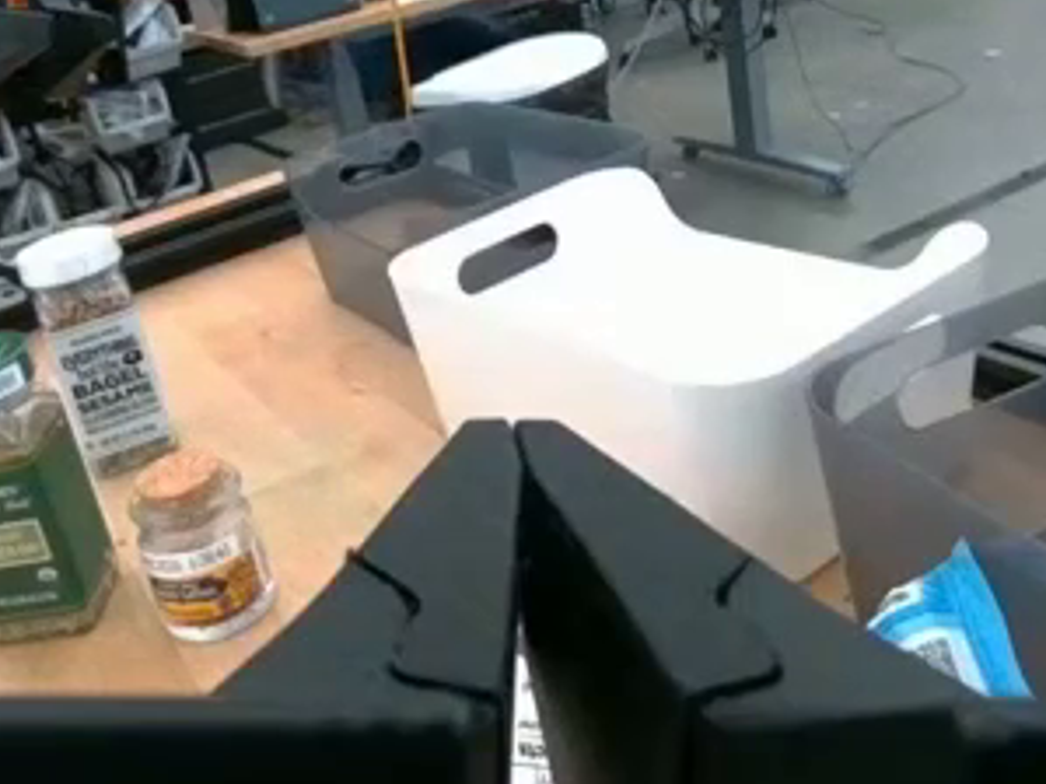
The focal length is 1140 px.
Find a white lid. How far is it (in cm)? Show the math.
Location: (78, 250)
Edges: (22, 272), (118, 239)
Size in the image = sqrt((118 - 22)^2 + (272 - 239)^2) = 102 px
Physical size ≈ 4.1 cm
Depth = focal length * physical size / size in the image = 1140 * 4.1 / 102 = 45.8 cm
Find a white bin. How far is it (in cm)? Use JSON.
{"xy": [606, 362], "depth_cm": 34.2}
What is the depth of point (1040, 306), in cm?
32.7
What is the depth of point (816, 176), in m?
2.870
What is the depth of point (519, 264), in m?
0.520
